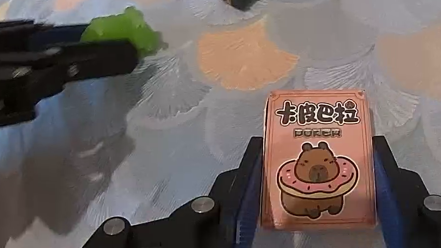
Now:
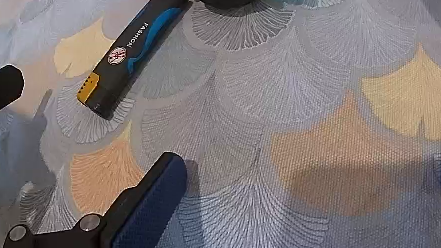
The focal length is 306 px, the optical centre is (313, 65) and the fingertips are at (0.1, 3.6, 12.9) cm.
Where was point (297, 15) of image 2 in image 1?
out of view
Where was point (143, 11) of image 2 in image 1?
out of view
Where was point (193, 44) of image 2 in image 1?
out of view
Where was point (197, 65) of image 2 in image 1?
out of view
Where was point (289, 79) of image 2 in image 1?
[395, 6]
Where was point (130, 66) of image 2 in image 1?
out of view
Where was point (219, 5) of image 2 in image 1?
out of view
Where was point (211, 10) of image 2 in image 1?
out of view
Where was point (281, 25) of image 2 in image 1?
out of view
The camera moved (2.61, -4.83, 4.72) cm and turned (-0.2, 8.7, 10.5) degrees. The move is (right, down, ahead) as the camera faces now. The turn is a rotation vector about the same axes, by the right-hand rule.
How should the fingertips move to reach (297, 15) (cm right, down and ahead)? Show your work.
In image 1: out of view, so can't triangulate
Depth ≈ 15.8 cm
Right of the camera = (x - centre x) × depth / focal length = (297 - 313) × 15.8 / 306 = -0.8 cm
Down from the camera = (y - centre y) × depth / focal length = (15 - 65) × 15.8 / 306 = -2.6 cm
Offset = (right, down, depth) - fingertips = (-0.8, -2.6, 15.8) - (0.1, 3.6, 12.9) = (-0.9, -6.2, 2.9) cm
If I closed now, would that point be between the fingertips? no
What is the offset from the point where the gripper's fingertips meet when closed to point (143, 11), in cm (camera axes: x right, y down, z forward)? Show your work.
In image 1: out of view, so can't triangulate
Depth ≈ 14.9 cm
Right of the camera ≈ -9.4 cm
Down from the camera ≈ -3.0 cm
Offset = (right, down, depth) - fingertips = (-9.4, -3.0, 14.9) - (0.1, 3.6, 12.9) = (-9.5, -6.6, 2.0) cm
If I closed now, would that point be between the fingertips? no
